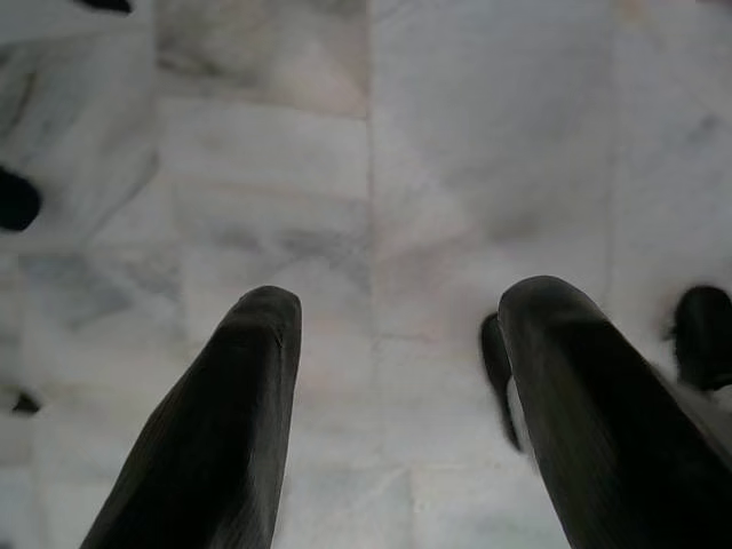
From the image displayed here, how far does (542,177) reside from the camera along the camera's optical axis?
24.73 inches

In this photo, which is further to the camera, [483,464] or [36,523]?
[36,523]

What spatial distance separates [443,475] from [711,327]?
15.92 inches

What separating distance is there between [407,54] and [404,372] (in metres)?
0.443

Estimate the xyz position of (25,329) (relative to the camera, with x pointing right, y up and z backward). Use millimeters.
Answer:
(-579, -90, -769)

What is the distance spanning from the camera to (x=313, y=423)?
2.204 ft

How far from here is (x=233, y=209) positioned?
0.670 metres

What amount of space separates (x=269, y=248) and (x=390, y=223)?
0.584ft

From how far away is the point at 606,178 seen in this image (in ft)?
2.041

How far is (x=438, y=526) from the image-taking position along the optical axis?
663mm

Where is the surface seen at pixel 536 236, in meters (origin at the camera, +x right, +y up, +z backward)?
(0.226, 0.054, -0.631)

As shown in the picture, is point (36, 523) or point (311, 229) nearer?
point (311, 229)

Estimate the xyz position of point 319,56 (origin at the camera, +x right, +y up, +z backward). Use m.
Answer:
(-0.073, 0.309, -0.649)

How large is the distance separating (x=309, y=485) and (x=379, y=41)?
2.109 ft

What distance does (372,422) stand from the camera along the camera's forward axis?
2.174 ft

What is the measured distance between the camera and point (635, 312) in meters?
0.625

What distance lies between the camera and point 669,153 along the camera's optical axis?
2.016ft

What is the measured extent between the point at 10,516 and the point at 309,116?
0.828 meters

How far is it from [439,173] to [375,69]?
0.561ft

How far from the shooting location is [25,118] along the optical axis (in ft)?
2.687
